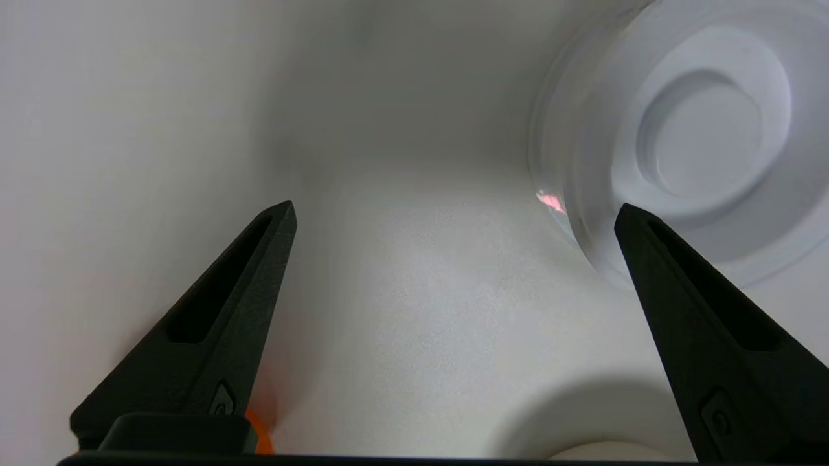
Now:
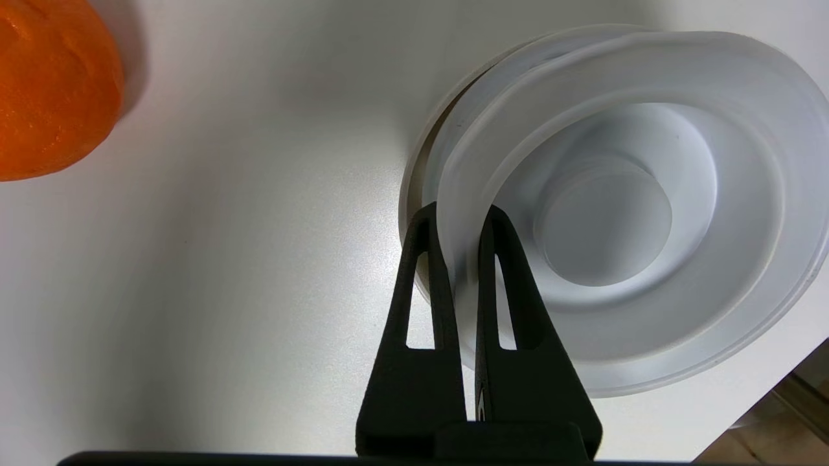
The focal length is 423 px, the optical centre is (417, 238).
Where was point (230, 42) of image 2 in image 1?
[359, 411]
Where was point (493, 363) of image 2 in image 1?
on the gripper
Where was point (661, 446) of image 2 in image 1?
out of view
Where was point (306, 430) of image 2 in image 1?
out of view
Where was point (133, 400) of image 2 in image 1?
out of view
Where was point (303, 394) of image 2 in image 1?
out of view
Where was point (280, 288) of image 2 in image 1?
out of view
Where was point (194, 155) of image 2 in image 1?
out of view
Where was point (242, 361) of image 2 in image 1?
out of view
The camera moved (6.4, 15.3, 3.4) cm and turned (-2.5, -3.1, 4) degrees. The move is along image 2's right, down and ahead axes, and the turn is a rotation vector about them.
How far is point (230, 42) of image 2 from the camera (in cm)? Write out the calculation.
In image 1: (359, 411)
Lens distortion: small
With the camera's turn undone = (359, 411) rotated by (2.5, 3.1, -4) degrees = (394, 392)
Shift in y = 392 - 42 = 350 px
Pixels from centre = 392 - 238 = 154 px
Depth = (focal length * move down - pixels from centre * move ahead) / shift = (423 * 15.3 - 154 * 3.4) / 350 = (6471.9 - 523.6) / 350 = 5948.3 / 350 = 17.0 cm
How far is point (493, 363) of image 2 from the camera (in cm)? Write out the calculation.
In image 1: it moves with the camera, so can't triangulate
Depth by eye: about 8.7 cm
